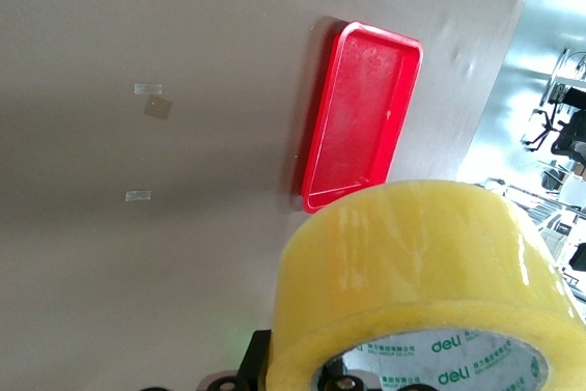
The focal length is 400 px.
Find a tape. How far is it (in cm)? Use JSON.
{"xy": [426, 282], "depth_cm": 10.2}
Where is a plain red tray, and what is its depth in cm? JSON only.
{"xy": [373, 62], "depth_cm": 73.0}
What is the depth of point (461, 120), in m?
1.177
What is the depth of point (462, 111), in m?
1.154
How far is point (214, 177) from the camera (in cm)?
57.3
